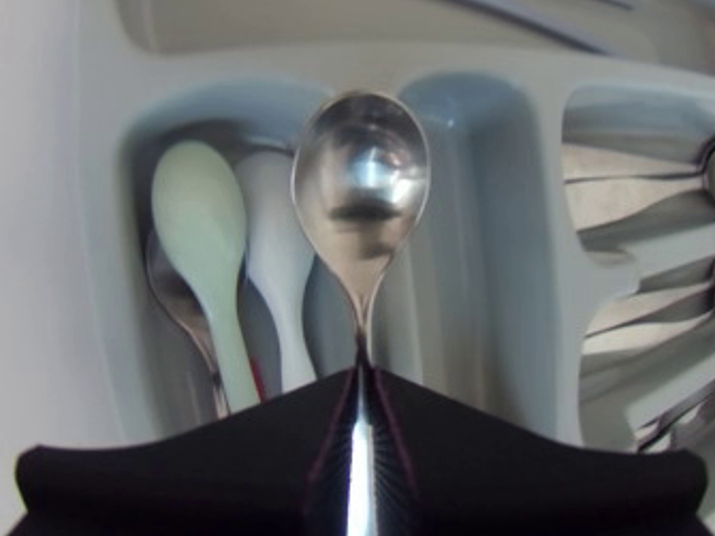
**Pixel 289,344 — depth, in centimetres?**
Close to 14.0 centimetres.

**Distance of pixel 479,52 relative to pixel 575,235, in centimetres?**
Close to 5.7 centimetres.

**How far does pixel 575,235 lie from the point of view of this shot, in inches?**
The depth is 5.0 inches.

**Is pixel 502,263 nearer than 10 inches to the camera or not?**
Yes.

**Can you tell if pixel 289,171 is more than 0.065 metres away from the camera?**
Yes.

